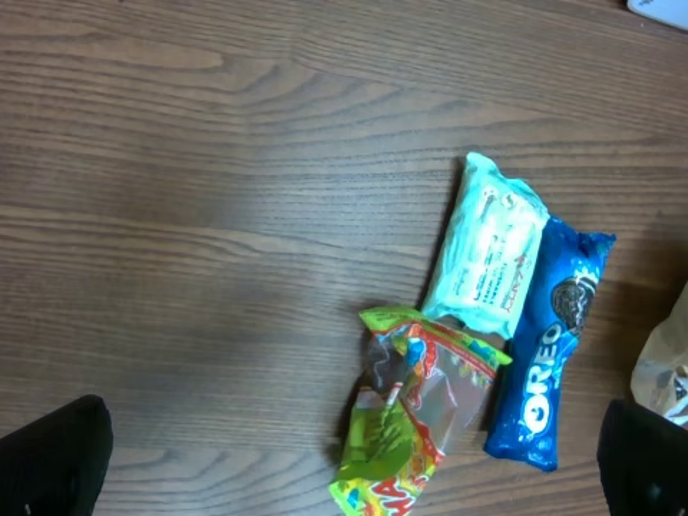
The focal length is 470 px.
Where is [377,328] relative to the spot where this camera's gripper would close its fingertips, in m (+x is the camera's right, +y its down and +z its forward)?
(0.022, 0.012, 0.210)

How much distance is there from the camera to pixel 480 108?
1.192 feet

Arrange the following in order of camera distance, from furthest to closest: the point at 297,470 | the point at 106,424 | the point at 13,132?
the point at 297,470 > the point at 13,132 > the point at 106,424

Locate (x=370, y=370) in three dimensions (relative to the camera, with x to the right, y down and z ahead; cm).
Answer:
(1.9, 7.9, 32.7)

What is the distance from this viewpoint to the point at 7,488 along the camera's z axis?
71 millimetres

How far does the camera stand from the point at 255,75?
331 mm

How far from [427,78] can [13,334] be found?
0.346 m

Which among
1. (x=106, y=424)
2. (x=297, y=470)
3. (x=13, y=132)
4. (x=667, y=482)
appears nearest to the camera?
(x=667, y=482)

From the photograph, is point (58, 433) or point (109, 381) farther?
point (109, 381)

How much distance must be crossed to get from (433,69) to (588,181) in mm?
160

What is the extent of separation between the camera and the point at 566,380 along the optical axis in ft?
1.285

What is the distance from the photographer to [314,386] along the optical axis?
352 mm

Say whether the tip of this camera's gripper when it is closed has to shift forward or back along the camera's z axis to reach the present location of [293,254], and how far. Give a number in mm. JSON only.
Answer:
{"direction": "forward", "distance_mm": 248}

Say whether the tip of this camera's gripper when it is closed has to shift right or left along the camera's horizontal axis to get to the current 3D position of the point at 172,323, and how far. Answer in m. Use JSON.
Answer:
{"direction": "left", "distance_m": 0.121}

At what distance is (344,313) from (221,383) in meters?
0.103

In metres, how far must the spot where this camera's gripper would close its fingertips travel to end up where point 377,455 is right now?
0.236

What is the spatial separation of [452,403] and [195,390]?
0.596 feet

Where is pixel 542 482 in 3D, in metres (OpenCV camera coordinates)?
(0.170, 0.192, 0.394)

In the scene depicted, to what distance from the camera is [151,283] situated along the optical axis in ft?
1.071

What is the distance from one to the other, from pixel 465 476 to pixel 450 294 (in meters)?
0.160

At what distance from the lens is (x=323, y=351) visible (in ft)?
1.153

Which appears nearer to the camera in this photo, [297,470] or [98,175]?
[98,175]

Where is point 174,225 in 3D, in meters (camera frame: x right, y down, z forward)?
(-0.119, -0.023, 0.327)

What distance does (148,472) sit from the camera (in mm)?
333

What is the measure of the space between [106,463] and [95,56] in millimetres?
303

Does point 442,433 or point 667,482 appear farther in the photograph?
point 442,433

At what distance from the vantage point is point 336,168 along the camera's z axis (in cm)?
34.5
